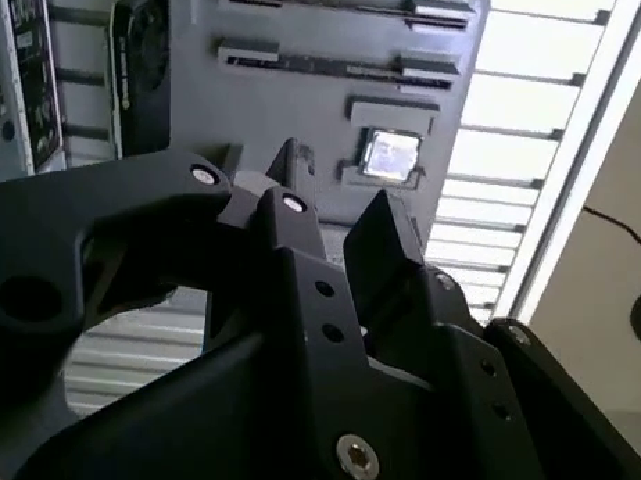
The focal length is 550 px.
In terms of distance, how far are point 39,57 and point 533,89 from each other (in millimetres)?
310

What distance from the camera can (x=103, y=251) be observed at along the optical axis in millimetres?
86

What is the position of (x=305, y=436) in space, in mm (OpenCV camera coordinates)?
(-2, 22, 63)

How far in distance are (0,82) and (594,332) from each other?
65.44 inches

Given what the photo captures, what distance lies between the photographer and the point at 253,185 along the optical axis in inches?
4.68

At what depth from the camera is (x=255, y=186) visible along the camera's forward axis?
0.12 meters

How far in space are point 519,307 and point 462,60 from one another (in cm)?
22.4

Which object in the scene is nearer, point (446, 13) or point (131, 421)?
point (131, 421)

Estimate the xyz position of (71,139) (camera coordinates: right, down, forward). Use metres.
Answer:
(-0.174, -0.070, 0.378)

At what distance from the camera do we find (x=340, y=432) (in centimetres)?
6.5

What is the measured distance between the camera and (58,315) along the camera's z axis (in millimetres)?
65

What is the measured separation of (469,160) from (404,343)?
301 mm

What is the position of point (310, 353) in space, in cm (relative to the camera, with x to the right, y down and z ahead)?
(-0.1, 1.5, 7.4)

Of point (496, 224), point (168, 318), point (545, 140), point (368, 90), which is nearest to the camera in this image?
point (368, 90)

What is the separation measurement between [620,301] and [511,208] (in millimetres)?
1329

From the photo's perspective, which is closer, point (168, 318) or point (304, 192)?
point (304, 192)

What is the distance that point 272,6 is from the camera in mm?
300

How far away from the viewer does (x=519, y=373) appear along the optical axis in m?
0.11

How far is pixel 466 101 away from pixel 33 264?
1.099 feet

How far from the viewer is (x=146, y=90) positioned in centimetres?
29.0

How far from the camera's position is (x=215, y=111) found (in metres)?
0.36

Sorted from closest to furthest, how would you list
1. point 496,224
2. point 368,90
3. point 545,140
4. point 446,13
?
1. point 446,13
2. point 368,90
3. point 545,140
4. point 496,224
